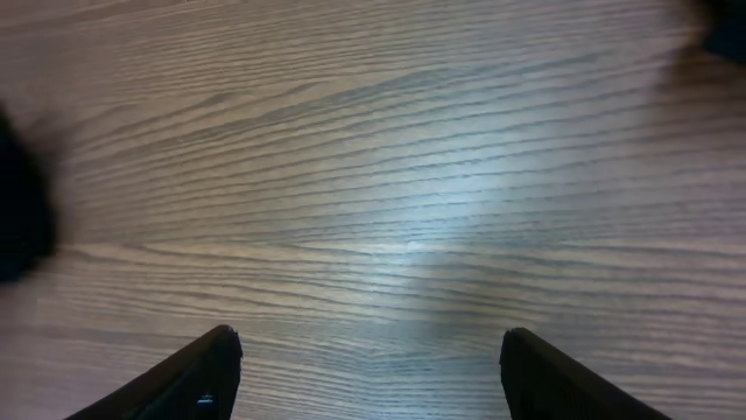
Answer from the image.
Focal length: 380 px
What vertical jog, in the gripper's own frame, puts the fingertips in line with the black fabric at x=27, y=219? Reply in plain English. Move the gripper 76 mm down.
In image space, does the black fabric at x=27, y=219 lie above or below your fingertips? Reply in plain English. The black fabric at x=27, y=219 appears above the fingertips in the shot.
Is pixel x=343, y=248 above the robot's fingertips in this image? Yes.
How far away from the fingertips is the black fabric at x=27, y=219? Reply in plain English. Roughly 386 mm.
